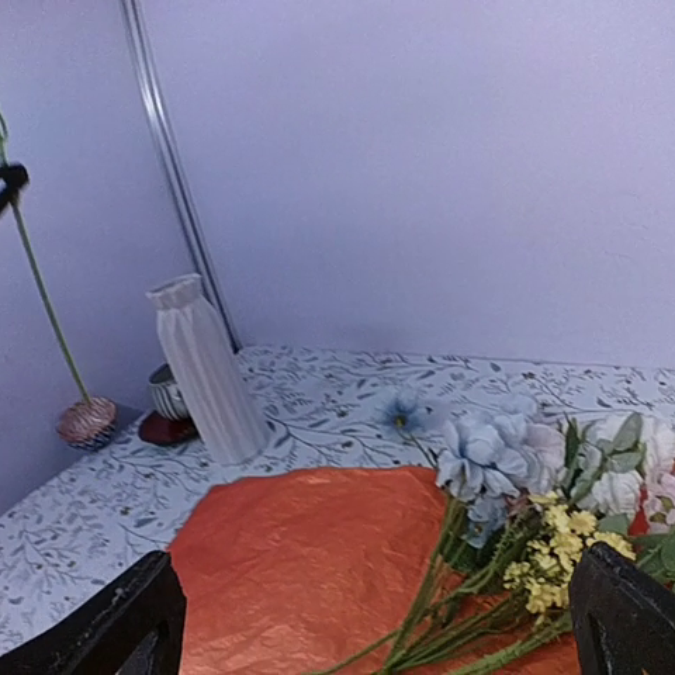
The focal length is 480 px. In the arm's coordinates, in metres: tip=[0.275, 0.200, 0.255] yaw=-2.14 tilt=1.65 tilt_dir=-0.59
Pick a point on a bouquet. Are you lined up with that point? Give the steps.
Bouquet: pixel (473, 598)
Where the gripper would land, going straight down: below the image
Error right in the image ≈ 0.018 m
Error up in the image ≈ 0.163 m
Image right, in the arm's axes = (cos(yaw), sin(yaw)) = (cos(-2.14), sin(-2.14)) = (-0.539, -0.842)
Image up, in the arm's axes = (-sin(yaw), cos(yaw)) = (0.842, -0.539)
Move = error right · image right + error up · image up = 0.018 · (-0.539, -0.842) + 0.163 · (0.842, -0.539) = (0.128, -0.103) m
Goal = tip + move = (0.275, 0.200) + (0.128, -0.103) = (0.403, 0.097) m
Length of the move = √(0.128² + (-0.103)²) = 0.164 m
Lined up (within 0.02 m)? 0.164 ≥ 0.02, so no
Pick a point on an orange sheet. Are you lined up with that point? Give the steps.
Orange sheet: pixel (301, 563)
Where the gripper would land, going straight down: below the image
Error right in the image ≈ -0.123 m
Error up in the image ≈ 0.223 m
Image right, in the arm's axes = (cos(yaw), sin(yaw)) = (cos(-2.14), sin(-2.14)) = (-0.539, -0.842)
Image up, in the arm's axes = (-sin(yaw), cos(yaw)) = (0.842, -0.539)
Move = error right · image right + error up · image up = -0.123 · (-0.539, -0.842) + 0.223 · (0.842, -0.539) = (0.254, -0.017) m
Goal = tip + move = (0.275, 0.200) + (0.254, -0.017) = (0.529, 0.183) m
Length of the move = √(0.254² + (-0.017)²) = 0.255 m
Lined up (within 0.02 m)? 0.255 ≥ 0.02, so no
